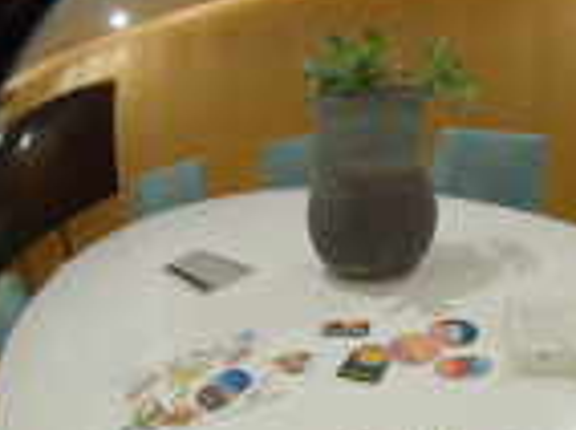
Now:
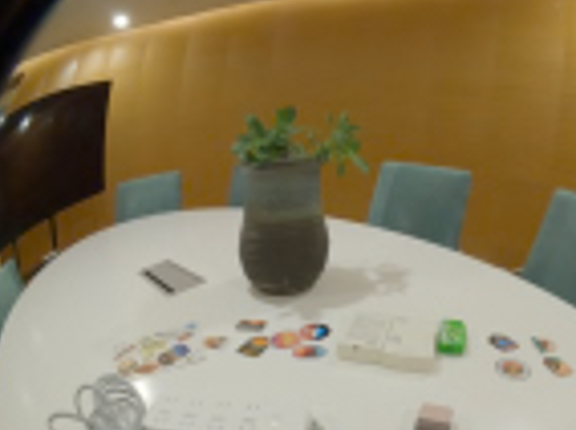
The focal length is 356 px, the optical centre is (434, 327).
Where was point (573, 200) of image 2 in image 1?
out of view
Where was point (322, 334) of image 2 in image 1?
[468, 337]
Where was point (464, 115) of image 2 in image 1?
[507, 84]
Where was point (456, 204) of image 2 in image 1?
[533, 172]
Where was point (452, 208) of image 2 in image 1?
[529, 177]
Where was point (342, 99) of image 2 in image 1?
hidden
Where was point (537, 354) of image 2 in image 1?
out of view
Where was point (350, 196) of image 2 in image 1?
hidden
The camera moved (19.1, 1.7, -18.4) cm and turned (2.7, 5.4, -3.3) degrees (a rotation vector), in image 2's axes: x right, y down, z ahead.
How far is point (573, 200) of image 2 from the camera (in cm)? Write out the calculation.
In image 1: out of view, so can't triangulate
Estimated depth ≈ 115.1 cm
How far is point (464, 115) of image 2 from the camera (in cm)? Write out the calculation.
In image 1: (507, 84)
Lens distortion: too large to triangulate
Estimated depth ≈ 237.4 cm
